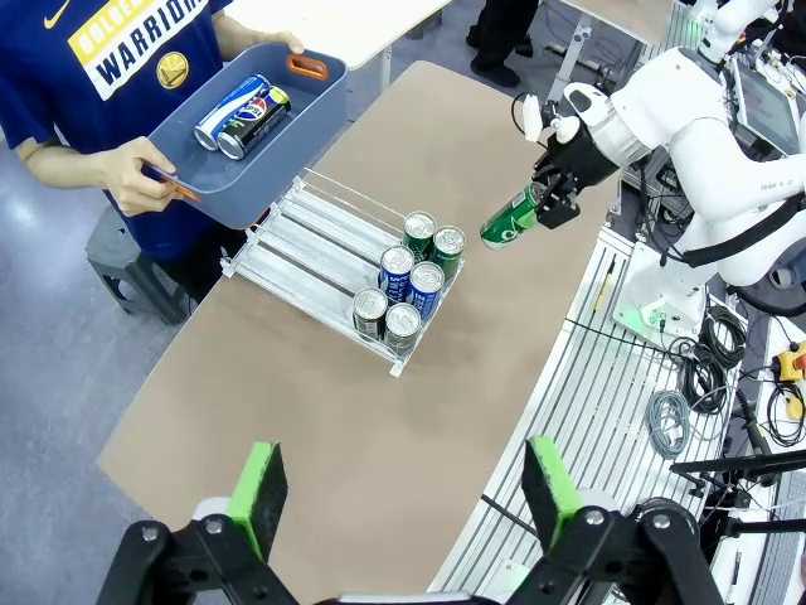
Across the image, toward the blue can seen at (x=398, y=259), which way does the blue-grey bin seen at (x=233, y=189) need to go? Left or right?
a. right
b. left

a. right

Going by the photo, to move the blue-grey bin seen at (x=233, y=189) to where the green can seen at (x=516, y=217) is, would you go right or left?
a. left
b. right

b. right

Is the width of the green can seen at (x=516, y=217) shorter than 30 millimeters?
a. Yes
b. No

b. No

